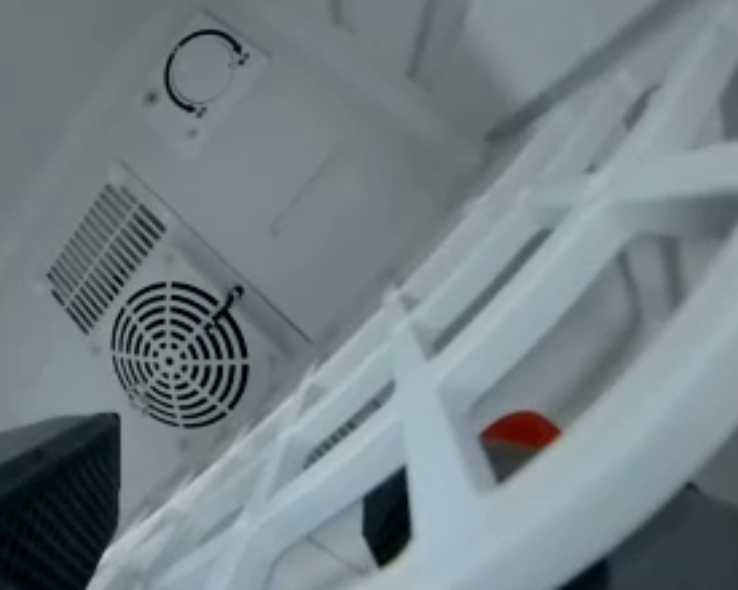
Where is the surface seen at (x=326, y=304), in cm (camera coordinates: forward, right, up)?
(19.5, -2.0, -0.5)

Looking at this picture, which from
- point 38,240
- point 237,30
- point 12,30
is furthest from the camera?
point 38,240

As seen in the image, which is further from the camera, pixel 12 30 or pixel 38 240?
pixel 38 240

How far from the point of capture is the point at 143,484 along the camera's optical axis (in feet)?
0.716

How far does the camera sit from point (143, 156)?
0.590 feet

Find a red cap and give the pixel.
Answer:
(519, 433)

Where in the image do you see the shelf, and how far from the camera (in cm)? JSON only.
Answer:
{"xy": [589, 382], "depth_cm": 20.1}

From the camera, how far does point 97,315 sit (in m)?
0.198

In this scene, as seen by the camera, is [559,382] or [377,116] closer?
[377,116]

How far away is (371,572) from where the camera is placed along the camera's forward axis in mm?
221

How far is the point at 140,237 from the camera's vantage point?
18.9cm

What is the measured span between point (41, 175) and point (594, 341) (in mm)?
307

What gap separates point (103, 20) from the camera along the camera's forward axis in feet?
0.441

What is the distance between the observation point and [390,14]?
0.114 metres

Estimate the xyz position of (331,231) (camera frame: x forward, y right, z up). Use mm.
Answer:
(189, -17, 29)

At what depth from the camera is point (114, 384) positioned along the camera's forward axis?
206mm

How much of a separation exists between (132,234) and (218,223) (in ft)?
0.170

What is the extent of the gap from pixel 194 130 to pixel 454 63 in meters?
0.130

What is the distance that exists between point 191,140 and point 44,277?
0.131m
